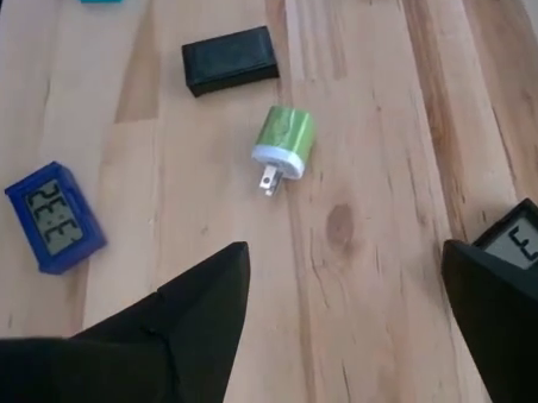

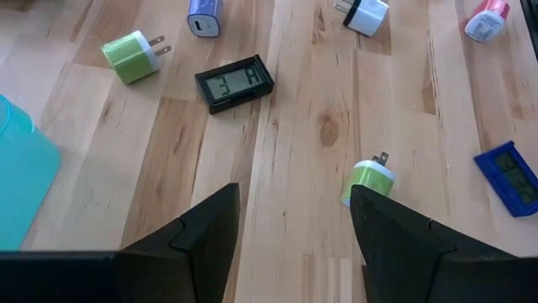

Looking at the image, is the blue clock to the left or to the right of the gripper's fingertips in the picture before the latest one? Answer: left
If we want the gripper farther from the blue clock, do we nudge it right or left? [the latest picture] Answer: left
